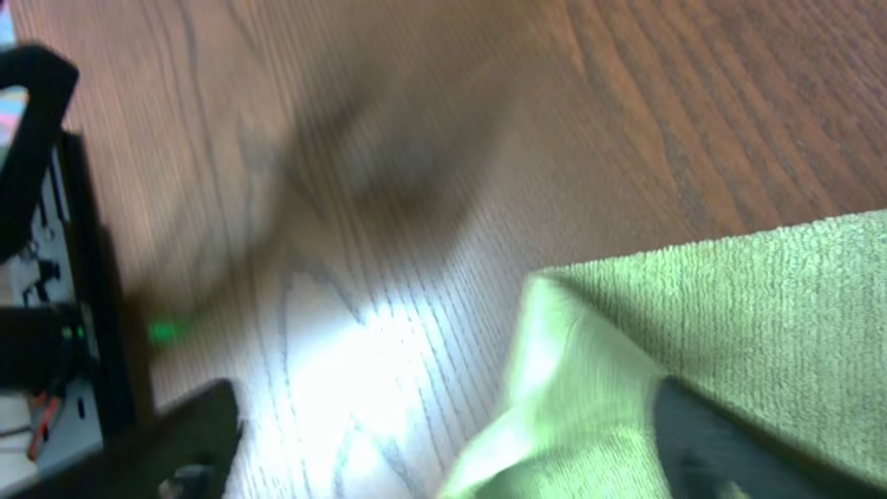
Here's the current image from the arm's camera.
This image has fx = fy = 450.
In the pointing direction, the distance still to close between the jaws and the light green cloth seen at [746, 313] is 10.4 cm.
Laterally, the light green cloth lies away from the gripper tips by 14.1 cm right.
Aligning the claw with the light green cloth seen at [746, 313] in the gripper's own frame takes 14.1 cm right and 4.3 cm down.
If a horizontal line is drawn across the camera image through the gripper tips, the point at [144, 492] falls below it.
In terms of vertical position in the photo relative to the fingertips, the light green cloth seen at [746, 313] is further up.
